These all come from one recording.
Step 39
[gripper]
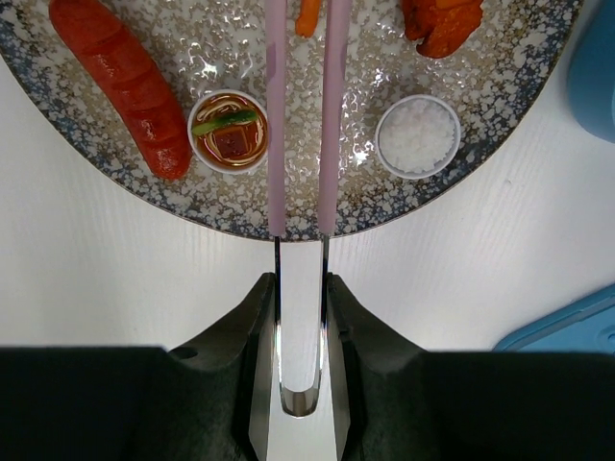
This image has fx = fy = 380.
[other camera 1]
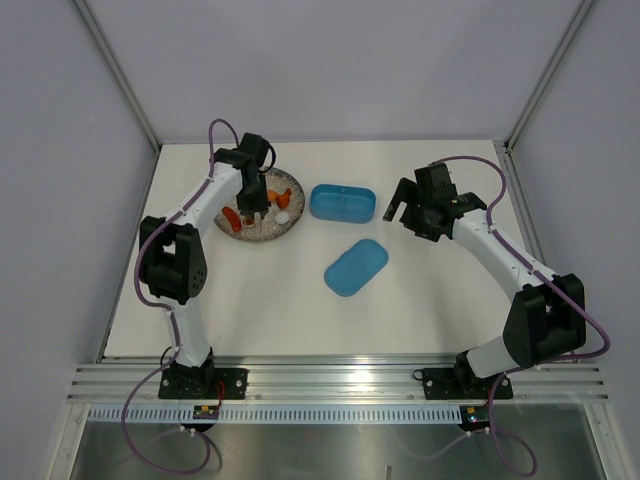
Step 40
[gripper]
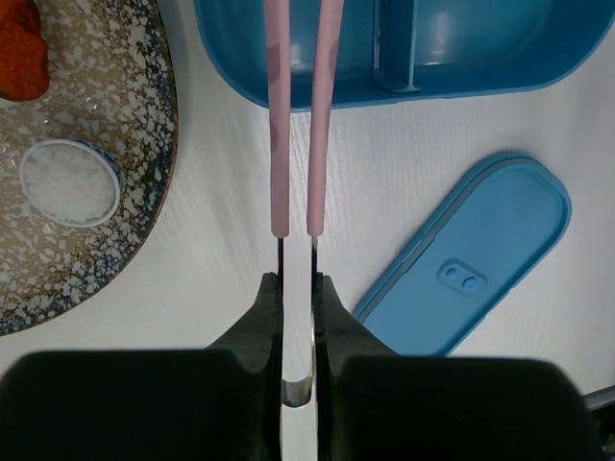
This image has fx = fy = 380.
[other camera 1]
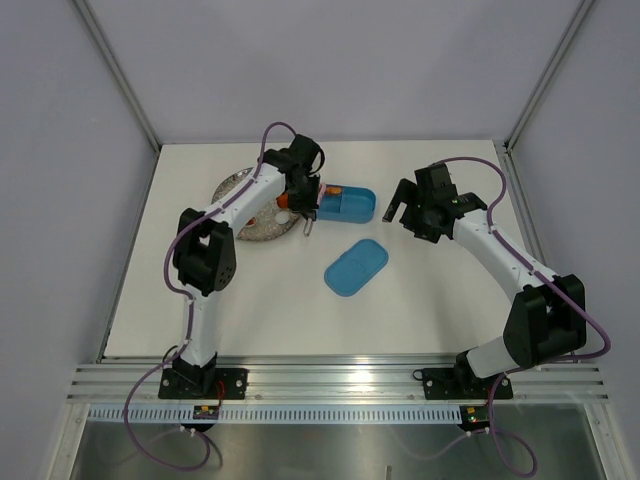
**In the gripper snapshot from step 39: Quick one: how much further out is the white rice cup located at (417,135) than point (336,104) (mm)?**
49 mm

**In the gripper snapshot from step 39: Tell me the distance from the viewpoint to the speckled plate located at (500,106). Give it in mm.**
195 mm

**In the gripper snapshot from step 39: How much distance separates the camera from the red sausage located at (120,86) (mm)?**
173 mm

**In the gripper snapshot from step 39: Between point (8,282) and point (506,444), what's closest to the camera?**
Point (506,444)

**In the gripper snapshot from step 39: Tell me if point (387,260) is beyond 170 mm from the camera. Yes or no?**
Yes

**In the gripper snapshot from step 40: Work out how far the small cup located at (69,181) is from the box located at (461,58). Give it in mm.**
206 mm

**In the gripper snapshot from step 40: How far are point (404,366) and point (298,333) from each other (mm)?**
249 mm

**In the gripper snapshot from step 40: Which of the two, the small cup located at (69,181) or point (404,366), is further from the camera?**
The small cup located at (69,181)

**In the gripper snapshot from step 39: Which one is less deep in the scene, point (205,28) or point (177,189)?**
Point (205,28)

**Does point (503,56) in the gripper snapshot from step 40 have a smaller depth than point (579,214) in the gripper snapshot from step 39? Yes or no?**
Yes

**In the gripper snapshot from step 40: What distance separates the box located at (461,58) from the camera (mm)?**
204 mm

